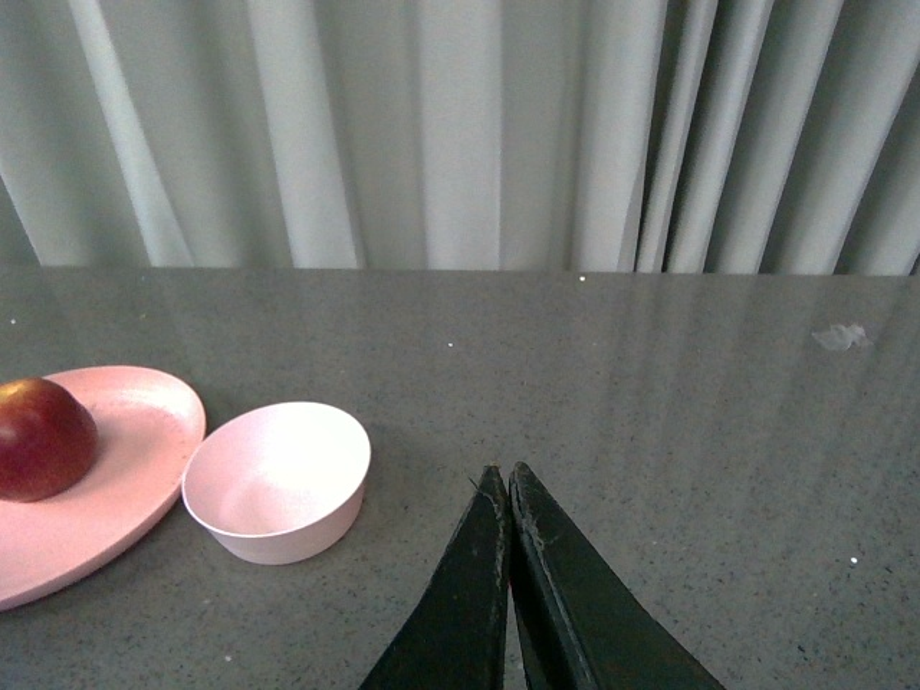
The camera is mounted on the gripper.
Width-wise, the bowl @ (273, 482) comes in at 12 centimetres.
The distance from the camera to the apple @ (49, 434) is 38 centimetres.
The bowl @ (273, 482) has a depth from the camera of 41 centimetres.
